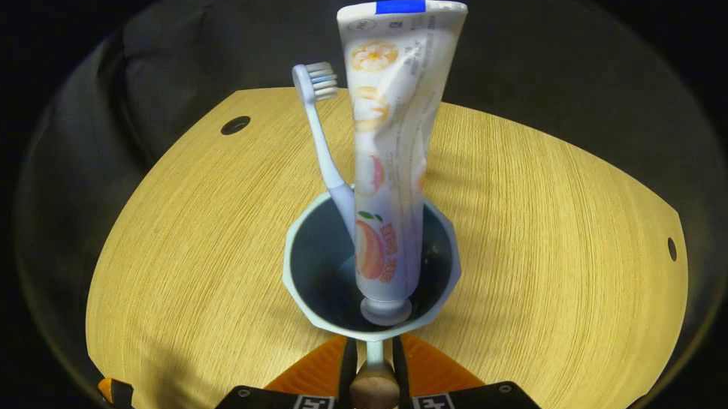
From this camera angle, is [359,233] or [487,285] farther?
[487,285]

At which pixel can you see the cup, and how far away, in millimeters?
(315, 293), 107 millimeters

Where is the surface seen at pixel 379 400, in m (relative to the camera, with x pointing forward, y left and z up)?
(0.072, -0.006, -0.097)

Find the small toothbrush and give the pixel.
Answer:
(322,139)

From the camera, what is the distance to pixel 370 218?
83 mm

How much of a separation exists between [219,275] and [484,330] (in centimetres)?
26.1

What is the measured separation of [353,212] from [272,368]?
0.177 m

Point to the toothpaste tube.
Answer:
[391, 139]

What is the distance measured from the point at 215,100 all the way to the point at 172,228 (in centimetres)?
36.9

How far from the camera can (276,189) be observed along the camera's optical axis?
0.263 m

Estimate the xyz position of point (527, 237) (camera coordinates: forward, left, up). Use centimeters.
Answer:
(21.5, -17.7, -3.6)

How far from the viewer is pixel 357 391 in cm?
7.6

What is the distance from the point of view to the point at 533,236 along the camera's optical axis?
8.45 inches

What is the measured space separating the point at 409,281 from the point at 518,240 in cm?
18.8

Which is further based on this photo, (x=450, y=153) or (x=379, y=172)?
(x=450, y=153)

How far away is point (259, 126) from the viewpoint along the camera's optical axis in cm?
34.5

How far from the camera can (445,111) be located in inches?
13.55

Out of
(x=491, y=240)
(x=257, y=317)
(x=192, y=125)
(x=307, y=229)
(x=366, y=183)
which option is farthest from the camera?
(x=192, y=125)

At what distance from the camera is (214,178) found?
0.930 feet

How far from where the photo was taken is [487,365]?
0.142m
